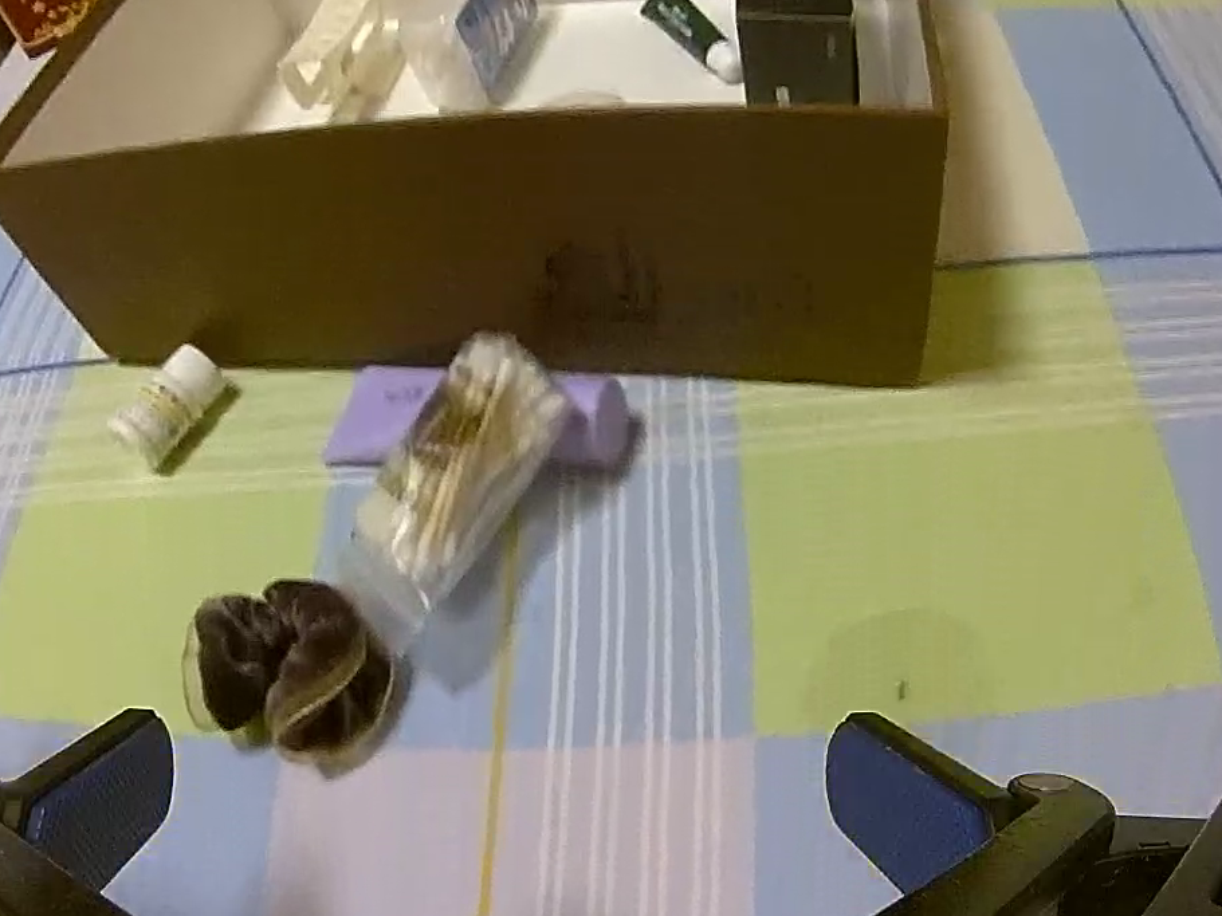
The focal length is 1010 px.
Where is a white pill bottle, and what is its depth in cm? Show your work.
Position in the image: (168, 400)
Edge pixels: (132, 449), (213, 363)
Apparent size = sqrt((213 - 132)^2 + (449 - 363)^2) = 118 px
Real size ≈ 4.7 cm
Distance from the camera = focal length * real size / apparent size = 1010 * 4.7 / 118 = 40.2 cm
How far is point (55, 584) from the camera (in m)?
0.369
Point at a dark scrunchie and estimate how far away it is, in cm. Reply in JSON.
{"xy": [289, 657], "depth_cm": 28.6}
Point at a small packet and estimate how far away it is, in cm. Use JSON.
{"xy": [495, 15], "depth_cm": 44.3}
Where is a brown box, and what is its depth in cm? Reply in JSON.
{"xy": [478, 251], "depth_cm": 31.4}
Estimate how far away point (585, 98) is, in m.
0.441
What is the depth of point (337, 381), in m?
0.393
